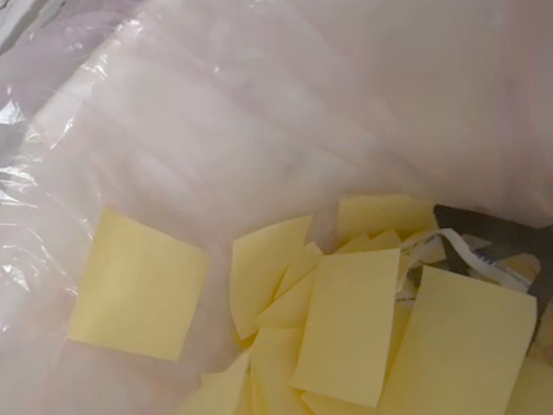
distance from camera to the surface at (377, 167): 272 millimeters.
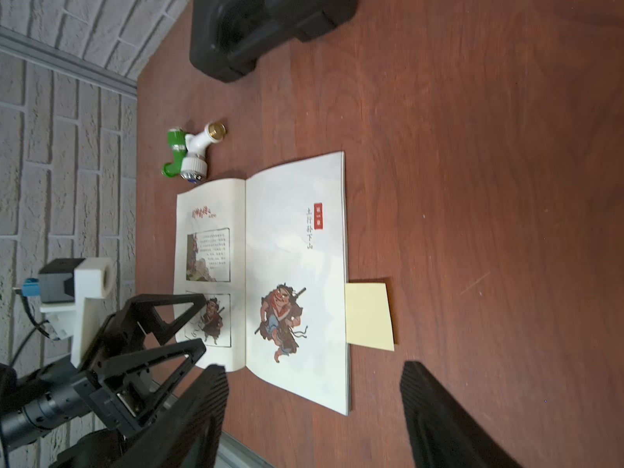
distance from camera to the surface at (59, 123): 666 millimeters.
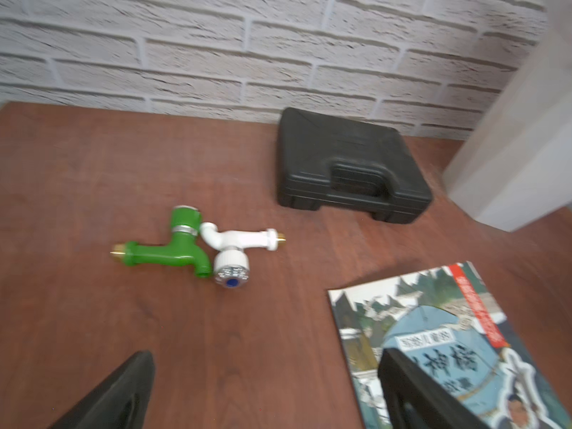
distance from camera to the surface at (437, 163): 567 millimeters.
